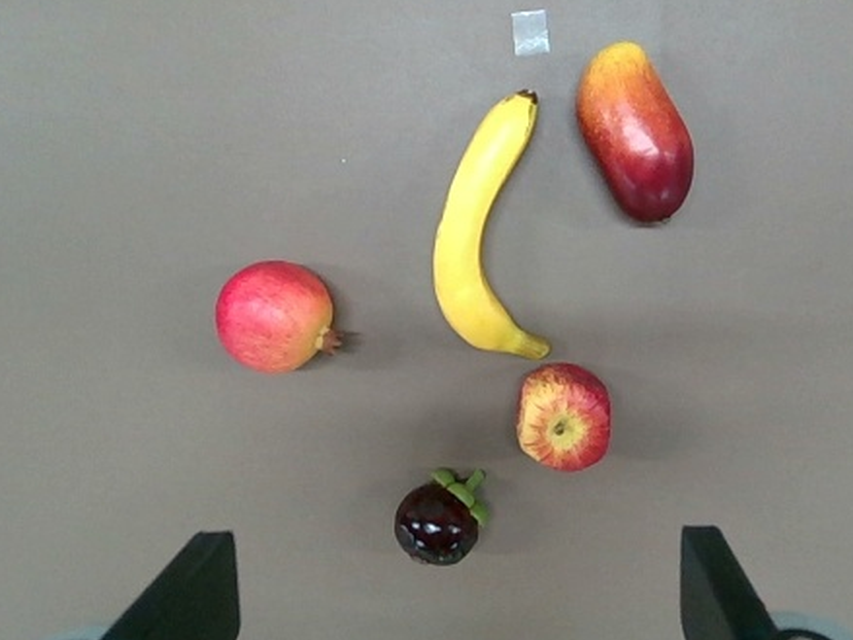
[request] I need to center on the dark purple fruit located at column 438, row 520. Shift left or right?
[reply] That's left.
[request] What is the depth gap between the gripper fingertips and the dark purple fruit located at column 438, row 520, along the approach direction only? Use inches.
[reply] Approximately 13.9 in.
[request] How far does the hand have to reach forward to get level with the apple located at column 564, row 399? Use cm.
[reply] 33.4 cm more.
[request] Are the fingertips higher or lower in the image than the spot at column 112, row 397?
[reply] The fingertips are lower in the image.
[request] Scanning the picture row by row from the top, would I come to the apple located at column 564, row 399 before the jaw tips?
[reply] Yes.
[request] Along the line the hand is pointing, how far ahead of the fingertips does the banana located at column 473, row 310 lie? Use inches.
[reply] That'd be 14.3 in.
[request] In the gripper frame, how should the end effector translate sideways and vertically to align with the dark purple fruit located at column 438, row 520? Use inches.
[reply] It's 1.6 in to the left and 6.0 in down in the gripper's frame.
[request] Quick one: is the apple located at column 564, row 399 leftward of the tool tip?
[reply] No
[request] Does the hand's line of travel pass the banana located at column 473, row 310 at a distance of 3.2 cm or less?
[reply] Yes
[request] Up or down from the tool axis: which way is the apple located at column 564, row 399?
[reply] For pointing at the apple located at column 564, row 399, the required vertical shift in gripper coordinates is down.
